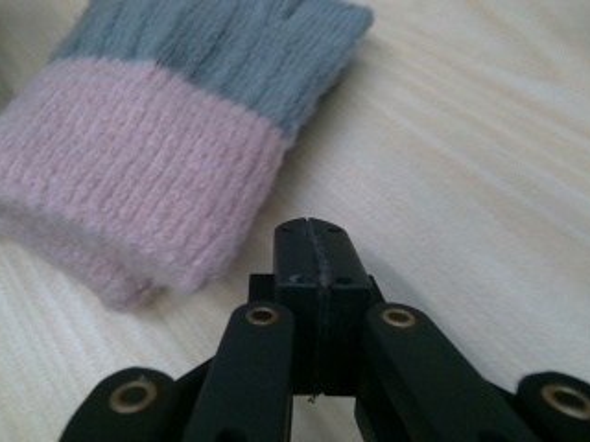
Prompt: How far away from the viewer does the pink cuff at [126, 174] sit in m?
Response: 0.117 meters

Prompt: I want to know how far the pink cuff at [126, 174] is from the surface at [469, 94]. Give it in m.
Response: 0.120 meters

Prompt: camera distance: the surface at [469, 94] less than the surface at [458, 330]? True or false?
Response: false

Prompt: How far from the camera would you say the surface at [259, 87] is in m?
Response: 0.135 meters

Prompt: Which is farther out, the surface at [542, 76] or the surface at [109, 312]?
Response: the surface at [542, 76]

